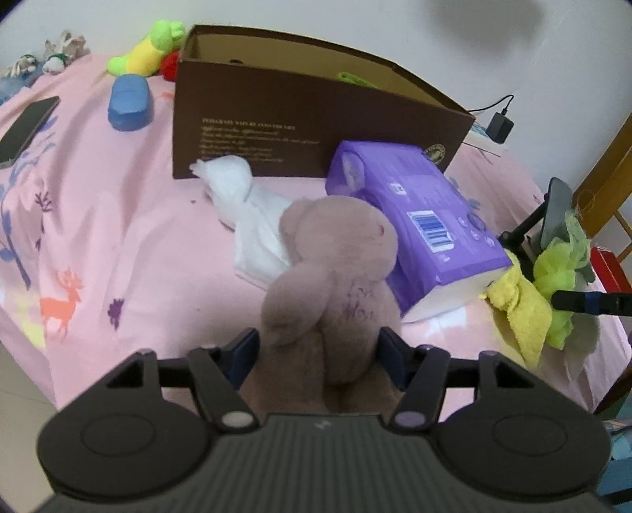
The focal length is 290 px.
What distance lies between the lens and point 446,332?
22.4cm

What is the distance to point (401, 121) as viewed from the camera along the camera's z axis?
25.6 centimetres

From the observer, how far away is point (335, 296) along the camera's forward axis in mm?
131

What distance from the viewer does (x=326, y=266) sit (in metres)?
0.138

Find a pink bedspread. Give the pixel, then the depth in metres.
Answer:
[118, 220], 0.221 metres

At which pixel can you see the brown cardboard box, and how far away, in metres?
(300, 118), 0.223 metres

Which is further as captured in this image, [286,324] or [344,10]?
[344,10]

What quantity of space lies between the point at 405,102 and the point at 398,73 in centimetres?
23.9

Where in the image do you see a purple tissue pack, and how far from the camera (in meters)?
[427, 220], 0.198 meters

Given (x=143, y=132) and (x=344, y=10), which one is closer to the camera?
(x=143, y=132)

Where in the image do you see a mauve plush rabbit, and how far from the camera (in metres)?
[336,260], 0.142 metres

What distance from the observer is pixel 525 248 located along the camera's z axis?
0.366m

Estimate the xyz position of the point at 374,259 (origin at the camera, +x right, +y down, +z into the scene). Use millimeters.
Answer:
(24, -1, 143)

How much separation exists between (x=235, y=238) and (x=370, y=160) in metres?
0.125

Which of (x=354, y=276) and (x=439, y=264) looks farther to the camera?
(x=439, y=264)

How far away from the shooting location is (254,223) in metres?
0.196

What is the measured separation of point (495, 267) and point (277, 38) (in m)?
0.395

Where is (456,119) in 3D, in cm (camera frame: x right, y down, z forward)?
(14.9, -16.2, 28.1)

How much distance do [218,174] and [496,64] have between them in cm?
90.9

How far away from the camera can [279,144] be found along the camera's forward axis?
0.242 metres

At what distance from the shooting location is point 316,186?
0.942 feet
